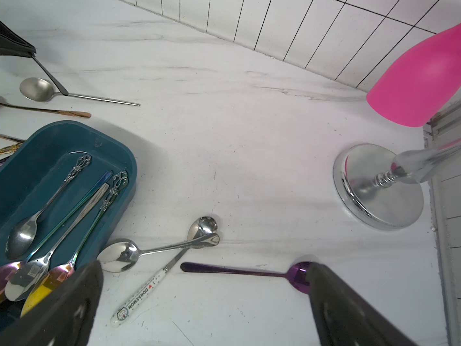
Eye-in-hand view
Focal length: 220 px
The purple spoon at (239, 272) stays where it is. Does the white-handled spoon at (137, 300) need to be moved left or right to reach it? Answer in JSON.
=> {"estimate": "right"}
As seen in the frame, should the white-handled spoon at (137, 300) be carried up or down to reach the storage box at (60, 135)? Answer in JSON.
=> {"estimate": "up"}
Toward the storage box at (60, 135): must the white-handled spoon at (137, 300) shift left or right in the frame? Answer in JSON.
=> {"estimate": "left"}
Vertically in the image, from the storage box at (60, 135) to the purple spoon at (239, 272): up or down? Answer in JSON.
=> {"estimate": "down"}
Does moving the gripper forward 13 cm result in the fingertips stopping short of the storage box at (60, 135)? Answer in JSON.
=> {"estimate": true}
